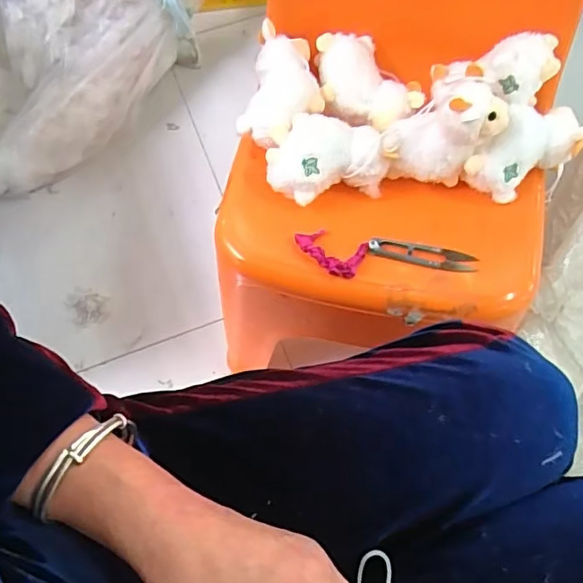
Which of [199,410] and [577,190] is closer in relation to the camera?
[199,410]

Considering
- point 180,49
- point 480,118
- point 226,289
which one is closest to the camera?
point 480,118

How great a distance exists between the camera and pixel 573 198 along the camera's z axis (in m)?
0.765

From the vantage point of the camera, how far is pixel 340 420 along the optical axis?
340mm

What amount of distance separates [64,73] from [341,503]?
2.660 ft

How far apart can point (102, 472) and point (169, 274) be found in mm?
628

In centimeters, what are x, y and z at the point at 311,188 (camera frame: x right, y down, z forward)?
(2.0, -10.1, 53.6)

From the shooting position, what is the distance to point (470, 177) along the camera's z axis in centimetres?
53.8

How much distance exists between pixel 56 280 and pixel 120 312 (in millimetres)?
114

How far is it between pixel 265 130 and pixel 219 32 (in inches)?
26.86

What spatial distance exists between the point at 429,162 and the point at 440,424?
11.62 inches

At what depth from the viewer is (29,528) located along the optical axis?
0.291 metres

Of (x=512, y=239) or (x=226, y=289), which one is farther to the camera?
(x=226, y=289)

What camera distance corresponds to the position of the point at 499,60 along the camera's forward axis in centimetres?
51.0

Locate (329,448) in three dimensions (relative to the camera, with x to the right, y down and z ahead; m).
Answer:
(0.024, 0.098, 0.337)

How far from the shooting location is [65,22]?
874mm

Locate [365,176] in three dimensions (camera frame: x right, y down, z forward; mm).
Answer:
(75, -116, 548)

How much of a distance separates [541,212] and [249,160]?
306 mm

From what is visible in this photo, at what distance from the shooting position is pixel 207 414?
36.1cm

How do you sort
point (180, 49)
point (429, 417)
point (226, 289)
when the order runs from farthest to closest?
point (180, 49), point (226, 289), point (429, 417)

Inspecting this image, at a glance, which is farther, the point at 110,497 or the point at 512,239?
the point at 512,239

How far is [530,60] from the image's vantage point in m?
0.506

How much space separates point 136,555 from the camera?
0.258 metres
